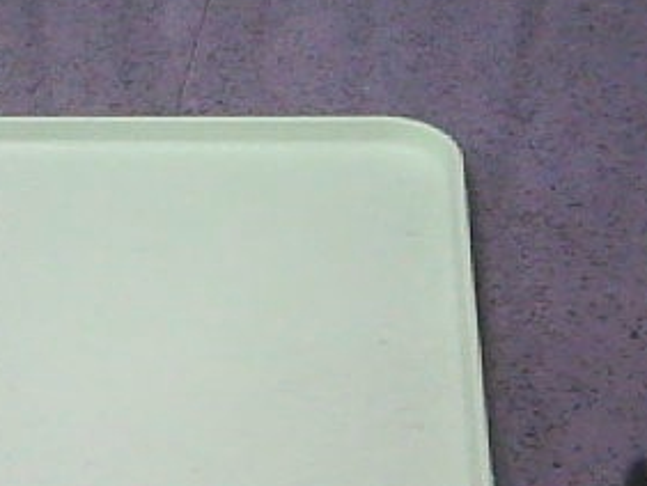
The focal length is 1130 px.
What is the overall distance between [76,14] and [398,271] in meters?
0.284

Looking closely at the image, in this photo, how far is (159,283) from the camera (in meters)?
0.425

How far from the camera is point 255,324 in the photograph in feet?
1.336

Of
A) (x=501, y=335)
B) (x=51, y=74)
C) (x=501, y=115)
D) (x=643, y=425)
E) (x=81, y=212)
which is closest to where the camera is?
(x=643, y=425)

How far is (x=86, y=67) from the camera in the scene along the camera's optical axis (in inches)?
22.34

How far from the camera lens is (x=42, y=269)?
430mm

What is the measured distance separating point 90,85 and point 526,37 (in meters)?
0.220

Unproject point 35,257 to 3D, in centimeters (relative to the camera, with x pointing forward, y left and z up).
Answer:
(43.6, 11.3, -0.6)

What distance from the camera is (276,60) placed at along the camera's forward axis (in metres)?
0.571

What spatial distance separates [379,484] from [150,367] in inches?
3.68

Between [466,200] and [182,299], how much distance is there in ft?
0.422

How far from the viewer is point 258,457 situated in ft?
1.171

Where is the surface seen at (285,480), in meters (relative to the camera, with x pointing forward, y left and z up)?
(0.350, 0.012, -0.074)

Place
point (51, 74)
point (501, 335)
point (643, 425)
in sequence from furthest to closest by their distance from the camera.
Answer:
point (51, 74), point (501, 335), point (643, 425)

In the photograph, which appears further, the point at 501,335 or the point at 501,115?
the point at 501,115

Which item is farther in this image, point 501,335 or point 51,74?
point 51,74

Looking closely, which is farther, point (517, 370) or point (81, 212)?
point (81, 212)

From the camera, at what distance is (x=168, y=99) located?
540mm

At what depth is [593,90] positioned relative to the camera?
0.540 m

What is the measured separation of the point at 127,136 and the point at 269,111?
70 millimetres

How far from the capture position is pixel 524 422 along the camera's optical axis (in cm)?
37.2

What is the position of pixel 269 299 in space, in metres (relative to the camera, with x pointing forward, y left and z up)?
(0.419, 0.020, -0.021)

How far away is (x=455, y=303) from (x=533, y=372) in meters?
0.040
